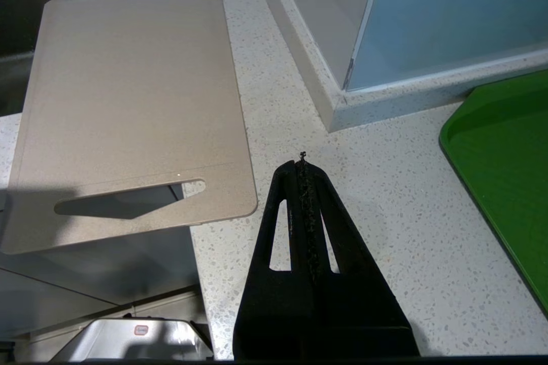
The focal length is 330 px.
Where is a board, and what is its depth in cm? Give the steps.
Location: (135, 101)
Opposite edges: (19, 129), (238, 93)
Size in pixels = sqrt((238 - 19)^2 + (129 - 93)^2) = 222 px
Actual size: about 24.4 cm
Distance from the camera = focal length * actual size / size in pixels = 330 * 24.4 / 222 = 36.3 cm
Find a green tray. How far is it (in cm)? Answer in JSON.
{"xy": [535, 177], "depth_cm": 34.4}
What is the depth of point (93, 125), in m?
0.36
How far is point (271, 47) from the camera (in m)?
0.42
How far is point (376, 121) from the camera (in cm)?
37.6
